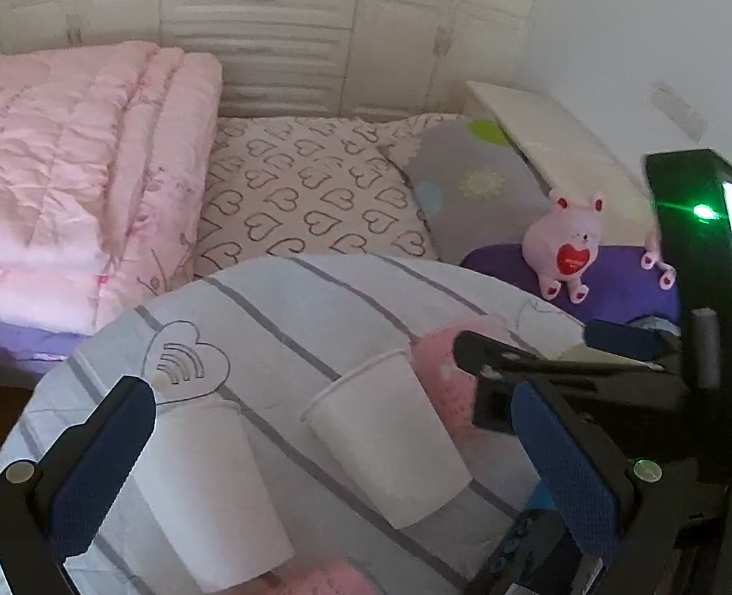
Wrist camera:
Operator: Is the camera closer to the folded pink quilt at pixel (12, 207) than to the dark blue can at pixel (529, 572)?
Robot: No.
Operator: Work out how far the spot at (216, 526) is from the camera's viewpoint.
Robot: 166 mm.
Operator: How far from the camera would you say the round striped table at pixel (271, 298) is?
Robot: 321 mm.
Operator: If you stretched a string from the folded pink quilt at pixel (12, 207) straight to the pink cup at pixel (442, 383), how long would it be?
Robot: 703 mm.
Operator: Can you measure the round striped table at pixel (271, 298) to the spot at (274, 87)?
Robot: 1617 mm.
Operator: What's the range from the camera to the spot at (477, 523)?
Robot: 240 mm.
Operator: How far do you reckon the dark blue can at pixel (529, 572) is from the spot at (216, 526)?
Robot: 154 mm.
